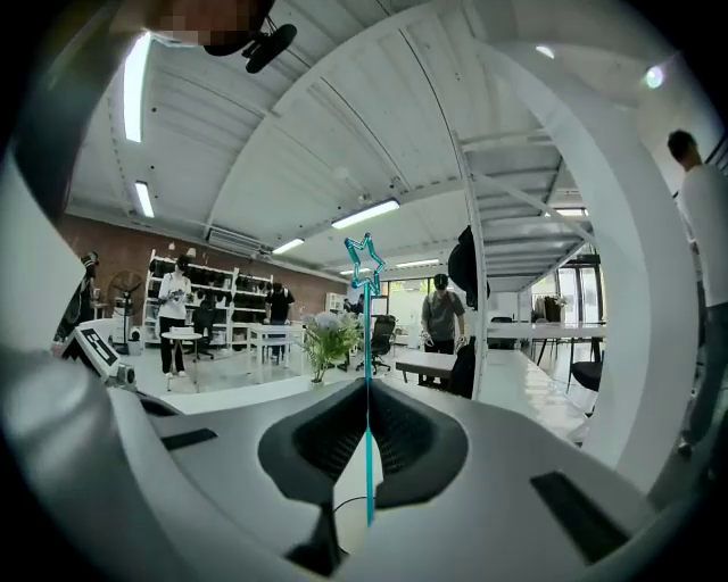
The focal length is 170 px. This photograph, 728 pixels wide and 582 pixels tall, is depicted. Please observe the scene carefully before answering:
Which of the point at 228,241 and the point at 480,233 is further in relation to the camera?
the point at 228,241

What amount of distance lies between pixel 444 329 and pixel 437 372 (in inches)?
37.24

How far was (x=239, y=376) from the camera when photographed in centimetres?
232.6

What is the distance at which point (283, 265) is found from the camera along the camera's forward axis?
5231 millimetres

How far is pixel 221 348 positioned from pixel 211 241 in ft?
9.231

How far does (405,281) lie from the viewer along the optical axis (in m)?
5.544

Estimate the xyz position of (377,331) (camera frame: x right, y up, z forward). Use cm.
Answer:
(26.9, -85.1, 392.3)

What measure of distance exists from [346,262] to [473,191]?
512.9 cm

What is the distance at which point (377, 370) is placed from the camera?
334.6 cm

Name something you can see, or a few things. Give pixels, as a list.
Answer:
- star stick [367,340]

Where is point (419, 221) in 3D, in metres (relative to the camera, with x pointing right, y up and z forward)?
(1.134, 1.557, 3.384)

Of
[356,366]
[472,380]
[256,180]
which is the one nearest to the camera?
[472,380]

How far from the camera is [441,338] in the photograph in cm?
213.9

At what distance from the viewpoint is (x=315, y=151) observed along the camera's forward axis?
5.885ft

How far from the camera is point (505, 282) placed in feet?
5.106

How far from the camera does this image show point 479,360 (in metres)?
0.528

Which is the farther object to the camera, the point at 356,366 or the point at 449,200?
the point at 356,366

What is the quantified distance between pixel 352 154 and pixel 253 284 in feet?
14.020
